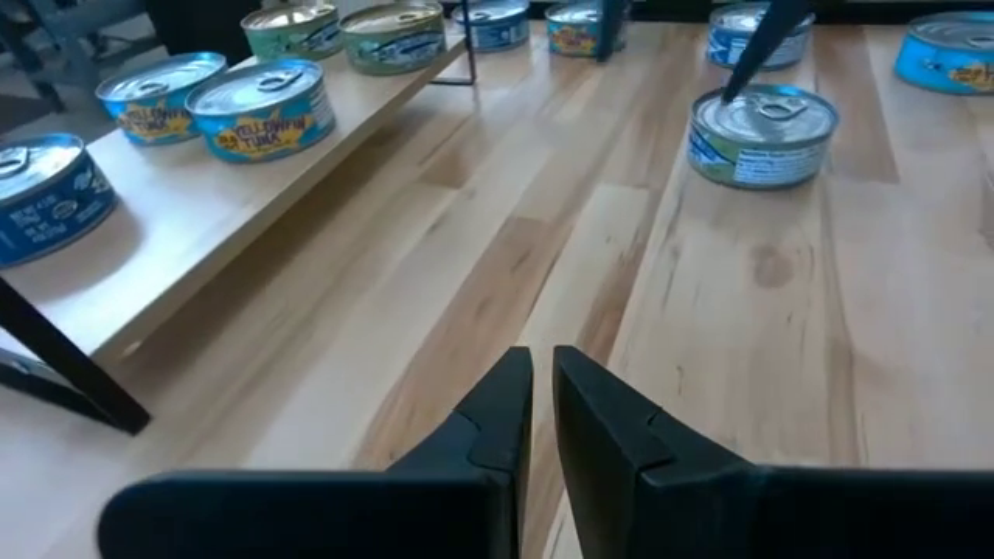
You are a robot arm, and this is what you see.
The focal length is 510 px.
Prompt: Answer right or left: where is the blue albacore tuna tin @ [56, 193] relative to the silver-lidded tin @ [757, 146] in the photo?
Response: Left

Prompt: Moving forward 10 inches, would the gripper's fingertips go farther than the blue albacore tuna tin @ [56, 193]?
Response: Yes

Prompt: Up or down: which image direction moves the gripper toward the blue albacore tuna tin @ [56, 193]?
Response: Up

